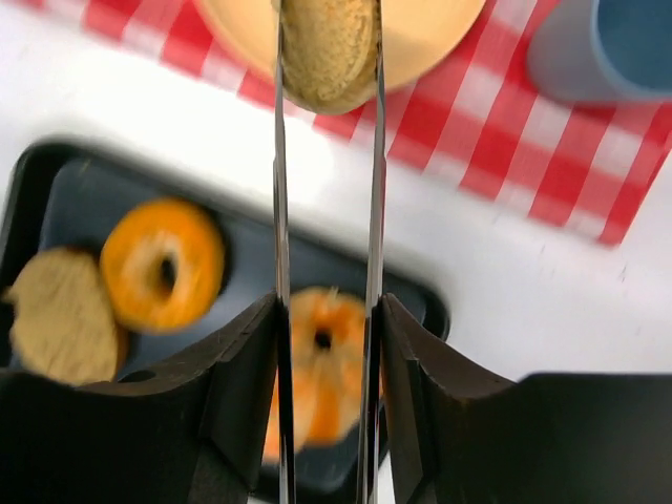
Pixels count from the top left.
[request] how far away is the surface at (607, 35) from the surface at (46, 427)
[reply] 34.4 cm or so.
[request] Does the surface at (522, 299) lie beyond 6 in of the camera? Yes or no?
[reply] yes
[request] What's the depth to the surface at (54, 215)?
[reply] Its depth is about 32.1 cm.
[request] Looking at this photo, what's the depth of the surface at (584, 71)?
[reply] That's 21.5 cm.
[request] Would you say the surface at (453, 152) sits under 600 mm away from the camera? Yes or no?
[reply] yes
